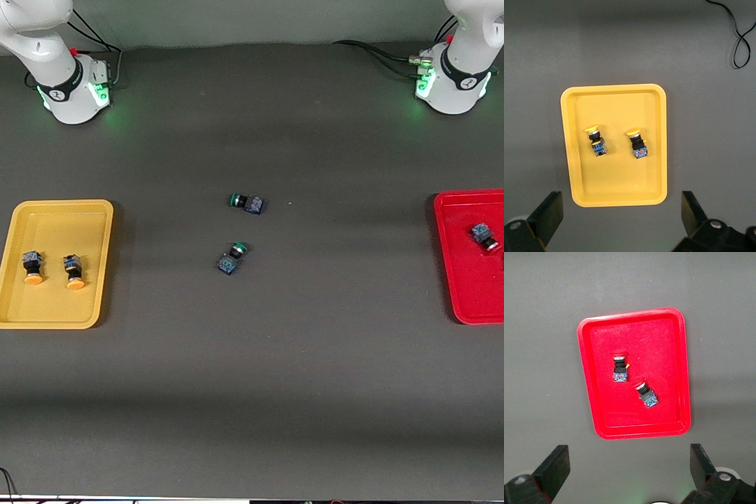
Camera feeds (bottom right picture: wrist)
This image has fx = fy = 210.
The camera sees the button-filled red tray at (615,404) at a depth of 59.2 centimeters.
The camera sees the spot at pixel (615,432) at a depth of 59.6 centimeters.
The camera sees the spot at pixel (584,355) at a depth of 54.4 centimeters.
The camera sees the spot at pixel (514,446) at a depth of 67.2 centimeters.
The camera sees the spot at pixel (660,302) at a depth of 51.2 centimeters.
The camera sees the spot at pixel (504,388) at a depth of 62.6 centimeters.
